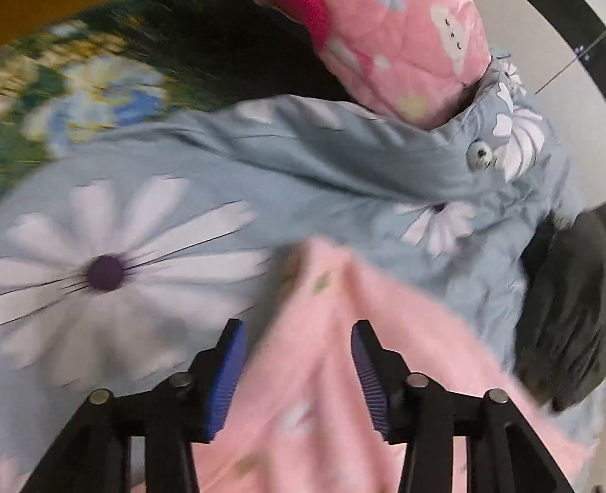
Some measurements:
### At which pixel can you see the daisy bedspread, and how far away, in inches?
(x=115, y=276), 7.3 in

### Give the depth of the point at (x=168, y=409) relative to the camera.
2.4 in.

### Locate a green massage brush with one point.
Not in frame.

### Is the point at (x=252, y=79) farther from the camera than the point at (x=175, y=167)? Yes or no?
Yes.

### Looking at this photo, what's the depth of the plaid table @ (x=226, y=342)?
Plaid table not found.

